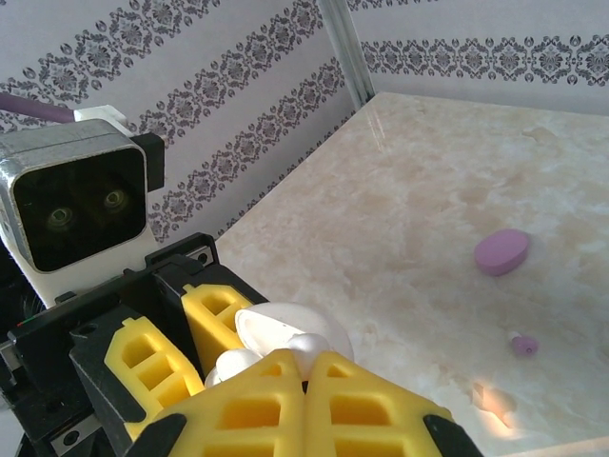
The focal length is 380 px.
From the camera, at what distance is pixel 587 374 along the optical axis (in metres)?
0.330

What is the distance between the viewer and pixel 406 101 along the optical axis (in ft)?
2.465

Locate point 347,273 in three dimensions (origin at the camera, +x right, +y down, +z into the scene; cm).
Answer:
(6.0, 5.7, 52.1)

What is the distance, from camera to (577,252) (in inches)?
15.98

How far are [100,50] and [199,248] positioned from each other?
1.711 ft

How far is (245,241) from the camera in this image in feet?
2.197

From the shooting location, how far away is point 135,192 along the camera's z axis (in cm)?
13.6

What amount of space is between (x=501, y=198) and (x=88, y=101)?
2.023ft

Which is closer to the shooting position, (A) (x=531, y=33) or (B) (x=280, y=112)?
(A) (x=531, y=33)

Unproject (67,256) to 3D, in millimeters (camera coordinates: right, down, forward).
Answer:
(-82, 8, 128)

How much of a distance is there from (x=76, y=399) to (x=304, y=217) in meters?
0.513

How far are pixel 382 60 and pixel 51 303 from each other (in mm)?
781

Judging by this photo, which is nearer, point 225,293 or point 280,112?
point 225,293

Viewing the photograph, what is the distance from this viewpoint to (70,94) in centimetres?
55.0

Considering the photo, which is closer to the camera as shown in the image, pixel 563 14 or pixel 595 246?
pixel 595 246

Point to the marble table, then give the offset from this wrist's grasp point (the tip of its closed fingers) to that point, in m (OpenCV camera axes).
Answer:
(428,170), offset (0.196, -0.133, 0.498)

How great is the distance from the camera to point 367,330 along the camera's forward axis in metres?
0.450

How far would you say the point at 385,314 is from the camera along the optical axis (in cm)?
45.5
